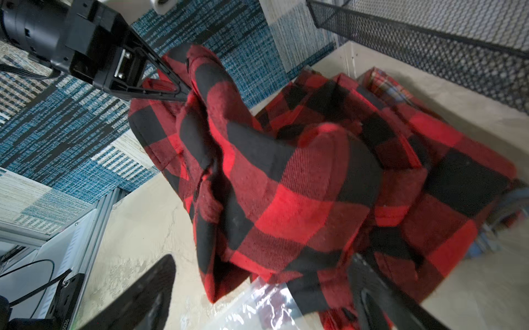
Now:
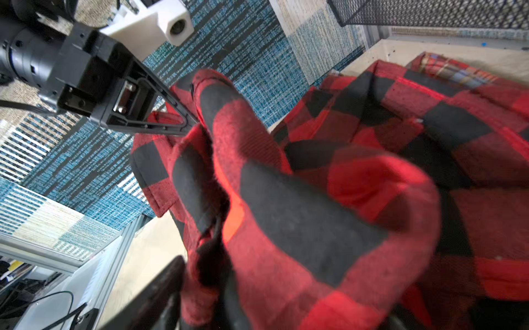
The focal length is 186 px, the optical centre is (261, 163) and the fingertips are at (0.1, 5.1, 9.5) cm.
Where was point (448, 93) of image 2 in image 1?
[379, 107]
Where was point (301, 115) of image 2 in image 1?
[280, 106]
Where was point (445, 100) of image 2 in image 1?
[376, 111]
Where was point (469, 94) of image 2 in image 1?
[389, 110]
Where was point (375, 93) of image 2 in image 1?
[336, 98]
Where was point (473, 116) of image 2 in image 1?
[388, 125]
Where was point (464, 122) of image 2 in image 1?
[383, 128]
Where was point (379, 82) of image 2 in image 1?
[340, 90]
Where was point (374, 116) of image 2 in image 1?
[334, 115]
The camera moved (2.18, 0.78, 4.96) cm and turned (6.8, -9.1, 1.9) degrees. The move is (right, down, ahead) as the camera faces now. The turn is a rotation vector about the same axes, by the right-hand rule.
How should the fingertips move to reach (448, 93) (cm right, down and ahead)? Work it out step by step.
In image 1: (379, 107)
Lens distortion: small
With the camera's turn undone = (379, 107) rotated by (-6.8, 9.1, -1.9) degrees = (419, 120)
Parallax in x = 419 - 448 = -29 px
Pixels from centre = 419 - 261 = 158 px
Depth = (focal length * move right - pixels from centre * move ahead) / parallax = (186 * 2.18 - 158 * 4.96) / (-29) = (405.48 - 783.68) / (-29) = -378.2 / (-29) = 13.0 cm
Right of the camera ≈ 13.2 cm
Down from the camera ≈ -4.6 cm
Offset = (right, down, depth) - fingertips = (13.2, -4.6, 13.0) - (0.1, 5.1, 9.5) = (13.1, -9.7, 3.5) cm
Would the fingertips close on that exact spot? no
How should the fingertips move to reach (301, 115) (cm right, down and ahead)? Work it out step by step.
In image 1: (280, 106)
Lens distortion: small, but non-square pixels can throw off triangulation
Depth by eye ≈ 24.7 cm
Right of the camera ≈ 5.4 cm
Down from the camera ≈ -6.0 cm
Offset = (right, down, depth) - fingertips = (5.4, -6.0, 24.7) - (0.1, 5.1, 9.5) = (5.3, -11.1, 15.2) cm
Would the fingertips close on that exact spot? no
